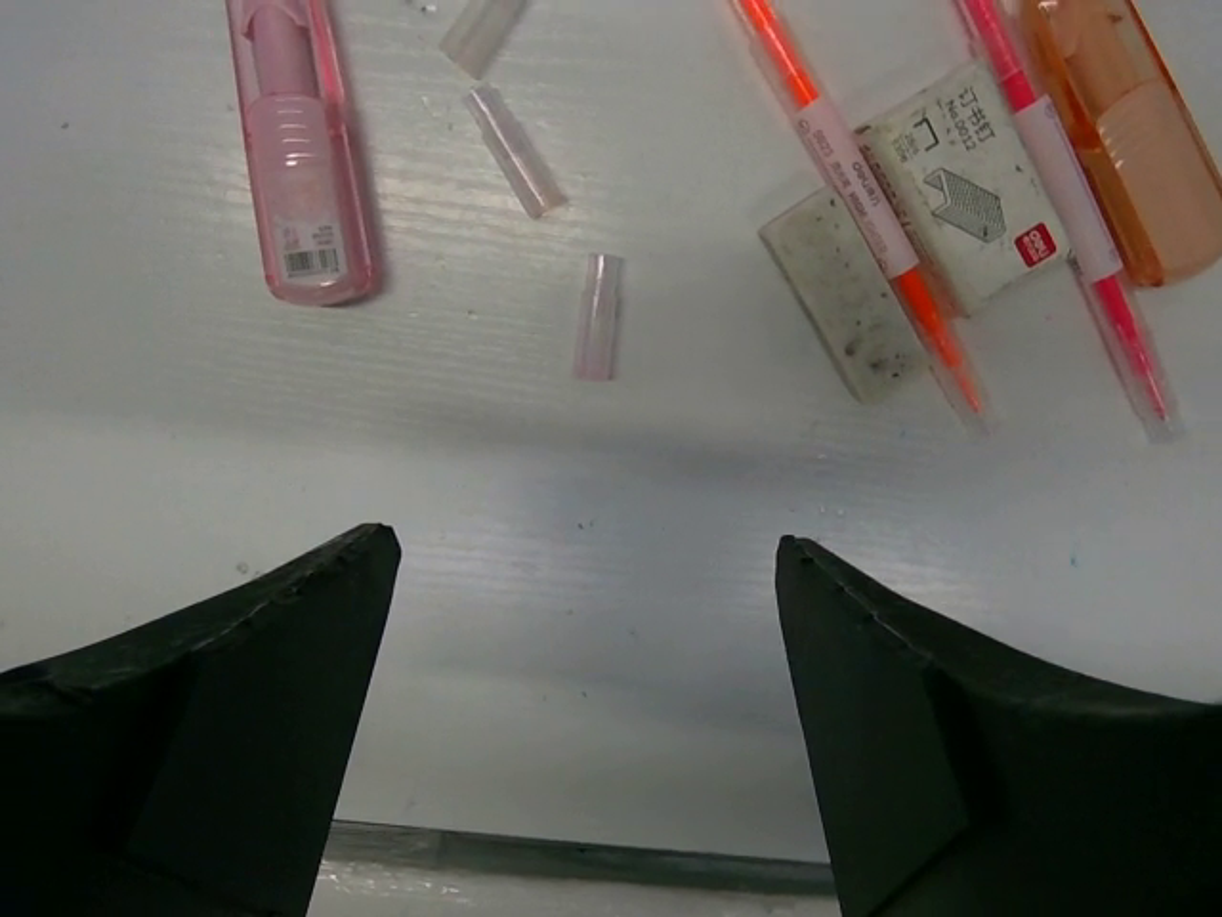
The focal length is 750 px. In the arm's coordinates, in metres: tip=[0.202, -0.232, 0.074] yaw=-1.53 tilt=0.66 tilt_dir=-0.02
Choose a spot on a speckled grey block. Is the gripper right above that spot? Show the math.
Speckled grey block: pixel (816, 243)
Going straight down, the gripper lands at: (579, 475)
Gap right in the picture ≈ 0.059 m
Gap up in the picture ≈ 0.062 m
Picture right, in the arm's axes = (cos(yaw), sin(yaw)) = (cos(-1.53), sin(-1.53)) = (0.041, -0.999)
Picture up, in the arm's axes = (-sin(yaw), cos(yaw)) = (0.999, 0.041)
Move = gap right * picture right + gap up * picture up = 0.059 * (0.041, -0.999) + 0.062 * (0.999, 0.041) = (0.064, -0.056) m
New position = tip + move = (0.202, -0.232) + (0.064, -0.056) = (0.266, -0.288) m
Distance to move = sqrt(0.064^2 + (-0.056)^2) = 0.085 m
Lined up (within 0.02 m)? 0.085 >= 0.02, so no
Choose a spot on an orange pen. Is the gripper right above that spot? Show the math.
Orange pen: pixel (825, 132)
Going straight down, the gripper lands at: (579, 475)
Gap right in the picture ≈ 0.061 m
Gap up in the picture ≈ 0.089 m
Picture right, in the arm's axes = (cos(yaw), sin(yaw)) = (cos(-1.53), sin(-1.53)) = (0.041, -0.999)
Picture up, in the arm's axes = (-sin(yaw), cos(yaw)) = (0.999, 0.041)
Move = gap right * picture right + gap up * picture up = 0.061 * (0.041, -0.999) + 0.089 * (0.999, 0.041) = (0.091, -0.057) m
New position = tip + move = (0.202, -0.232) + (0.091, -0.057) = (0.293, -0.289) m
Distance to move = sqrt(0.091^2 + (-0.057)^2) = 0.107 m
Lined up (within 0.02 m)? 0.107 >= 0.02, so no
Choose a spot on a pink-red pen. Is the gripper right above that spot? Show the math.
Pink-red pen: pixel (1096, 258)
Going straight down, the gripper lands at: (579, 475)
Gap right in the picture ≈ 0.133 m
Gap up in the picture ≈ 0.060 m
Picture right, in the arm's axes = (cos(yaw), sin(yaw)) = (cos(-1.53), sin(-1.53)) = (0.041, -0.999)
Picture up, in the arm's axes = (-sin(yaw), cos(yaw)) = (0.999, 0.041)
Move = gap right * picture right + gap up * picture up = 0.133 * (0.041, -0.999) + 0.060 * (0.999, 0.041) = (0.065, -0.130) m
New position = tip + move = (0.202, -0.232) + (0.065, -0.130) = (0.267, -0.362) m
Distance to move = sqrt(0.065^2 + (-0.130)^2) = 0.145 m
Lined up (within 0.02 m)? 0.145 >= 0.02, so no
